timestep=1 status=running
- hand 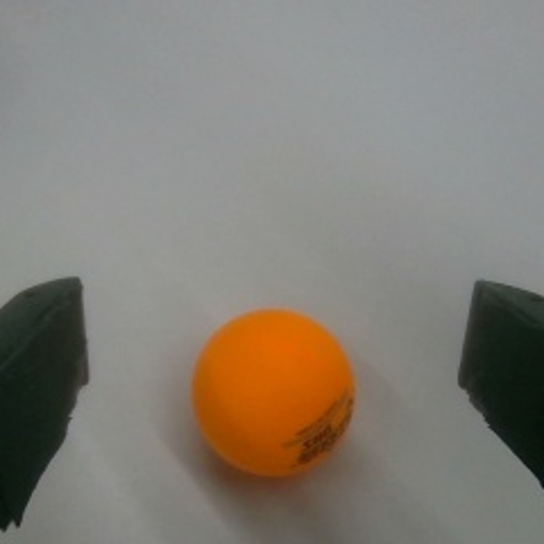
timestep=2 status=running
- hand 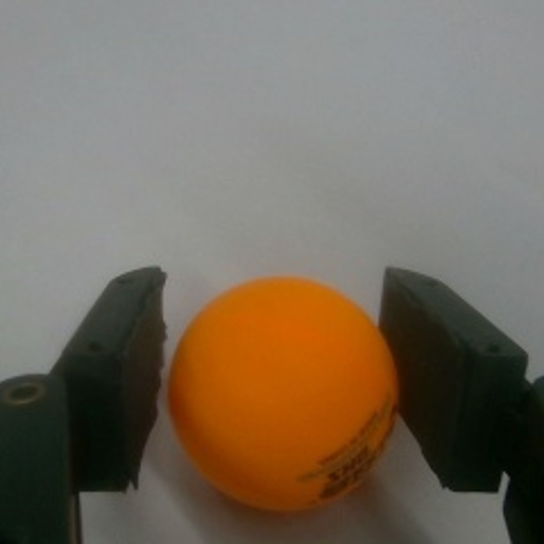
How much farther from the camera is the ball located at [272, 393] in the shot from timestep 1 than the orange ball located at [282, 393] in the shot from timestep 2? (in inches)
1.4 inches
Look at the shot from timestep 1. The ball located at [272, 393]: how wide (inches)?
about 1.5 inches
